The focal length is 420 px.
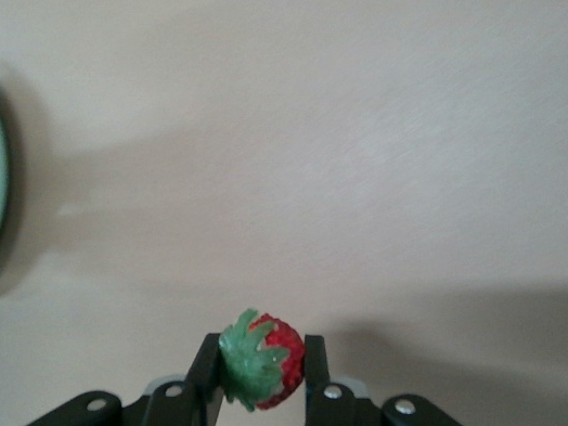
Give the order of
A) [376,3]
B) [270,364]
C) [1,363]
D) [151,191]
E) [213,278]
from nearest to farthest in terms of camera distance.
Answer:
1. [270,364]
2. [376,3]
3. [213,278]
4. [151,191]
5. [1,363]

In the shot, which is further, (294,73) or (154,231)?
(154,231)

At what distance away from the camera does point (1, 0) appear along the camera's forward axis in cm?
32.6

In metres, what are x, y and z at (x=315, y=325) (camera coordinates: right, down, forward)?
(0.016, 0.056, 0.211)

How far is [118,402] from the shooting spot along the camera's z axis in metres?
0.12

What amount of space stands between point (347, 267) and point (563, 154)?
0.10m

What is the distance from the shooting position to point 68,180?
0.29m

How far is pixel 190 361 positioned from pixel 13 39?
276 mm

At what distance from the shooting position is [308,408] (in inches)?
4.47

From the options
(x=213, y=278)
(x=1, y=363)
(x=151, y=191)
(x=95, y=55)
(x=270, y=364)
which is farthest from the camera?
(x=1, y=363)

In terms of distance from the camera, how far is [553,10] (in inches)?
6.53

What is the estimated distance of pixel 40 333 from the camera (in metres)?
0.30

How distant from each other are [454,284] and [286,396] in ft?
0.30

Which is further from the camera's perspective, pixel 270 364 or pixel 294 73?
pixel 294 73

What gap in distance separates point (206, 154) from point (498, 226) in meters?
0.15

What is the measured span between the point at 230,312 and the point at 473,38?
0.593ft

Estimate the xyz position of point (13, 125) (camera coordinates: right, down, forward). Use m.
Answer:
(-0.205, -0.067, 0.319)

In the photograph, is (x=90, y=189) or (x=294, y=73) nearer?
(x=294, y=73)

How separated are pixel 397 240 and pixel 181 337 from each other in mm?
139

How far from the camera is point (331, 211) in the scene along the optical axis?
0.680 feet

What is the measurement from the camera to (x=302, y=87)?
0.702 feet

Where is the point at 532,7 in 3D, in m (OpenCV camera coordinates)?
(0.103, -0.086, 0.169)

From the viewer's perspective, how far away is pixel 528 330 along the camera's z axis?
17.0cm
